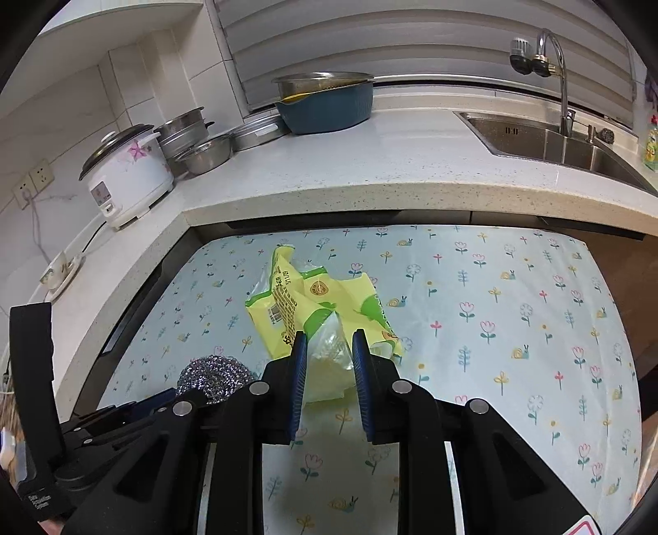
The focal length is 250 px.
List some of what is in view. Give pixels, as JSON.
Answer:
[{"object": "yellow wrapper", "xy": [324, 304]}]

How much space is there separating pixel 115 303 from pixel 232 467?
1.320 ft

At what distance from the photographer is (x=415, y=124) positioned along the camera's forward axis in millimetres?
498

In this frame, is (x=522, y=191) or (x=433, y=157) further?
(x=433, y=157)

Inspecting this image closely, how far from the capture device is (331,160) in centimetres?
40.2

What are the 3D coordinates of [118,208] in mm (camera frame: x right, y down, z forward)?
(-523, -170, 448)

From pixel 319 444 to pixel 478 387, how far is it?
136mm

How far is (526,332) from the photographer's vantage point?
0.186 metres

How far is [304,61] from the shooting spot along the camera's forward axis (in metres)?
0.636

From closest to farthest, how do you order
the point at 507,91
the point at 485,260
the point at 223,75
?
1. the point at 485,260
2. the point at 507,91
3. the point at 223,75

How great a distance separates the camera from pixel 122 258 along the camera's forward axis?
36.9cm

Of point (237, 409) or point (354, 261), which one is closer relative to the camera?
point (237, 409)

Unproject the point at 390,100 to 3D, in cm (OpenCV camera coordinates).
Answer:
(19.0, -55.6, 64.7)

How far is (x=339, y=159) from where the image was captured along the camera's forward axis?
39.7cm

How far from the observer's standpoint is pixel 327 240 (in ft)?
1.172

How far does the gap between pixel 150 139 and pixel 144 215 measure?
19.6cm

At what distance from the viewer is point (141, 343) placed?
0.998 feet

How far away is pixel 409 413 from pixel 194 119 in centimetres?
91.4
